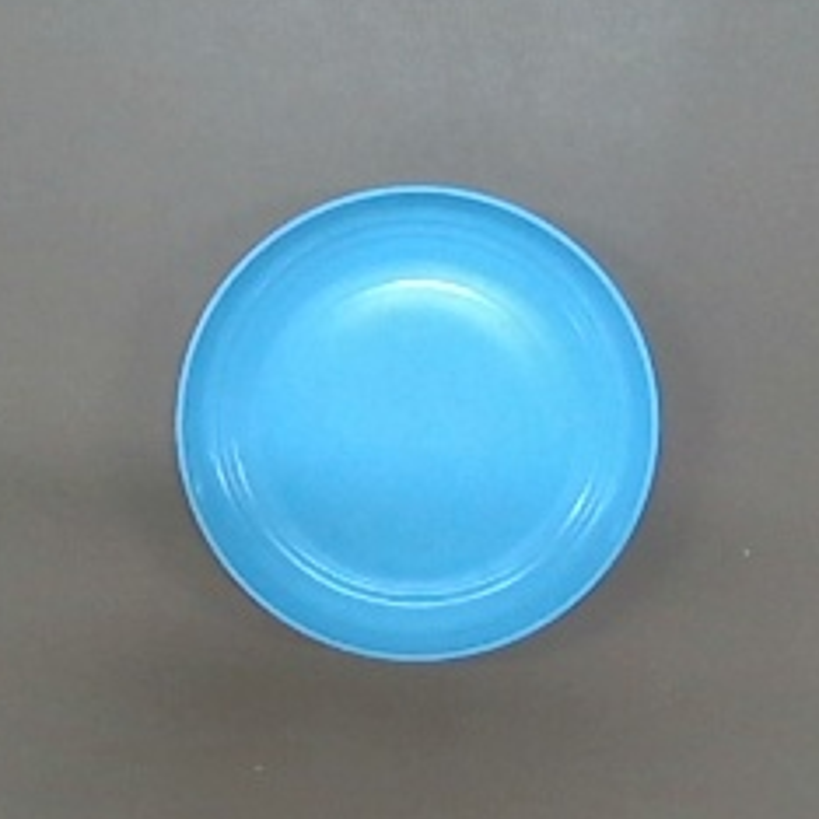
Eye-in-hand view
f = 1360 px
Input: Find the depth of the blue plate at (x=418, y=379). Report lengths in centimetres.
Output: 57.1 cm
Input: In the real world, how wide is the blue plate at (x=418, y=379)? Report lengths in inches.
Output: 7.7 in
